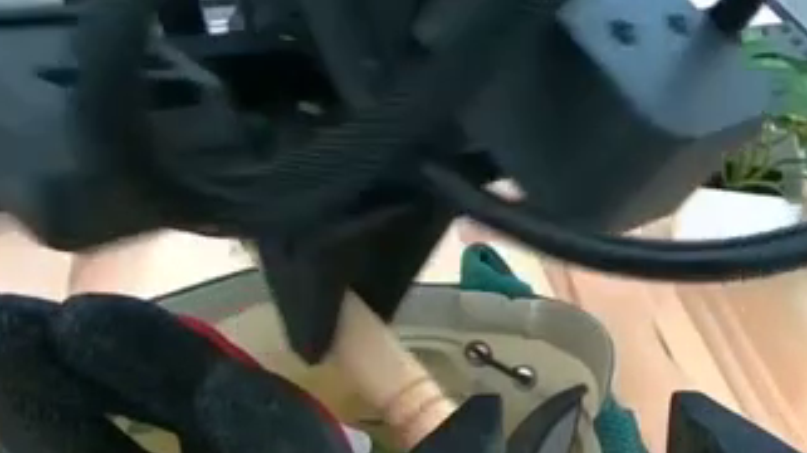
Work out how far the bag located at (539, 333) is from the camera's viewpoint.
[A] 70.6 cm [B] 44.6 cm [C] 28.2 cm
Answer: C
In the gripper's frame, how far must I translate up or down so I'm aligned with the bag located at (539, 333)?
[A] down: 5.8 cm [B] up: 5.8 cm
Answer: A
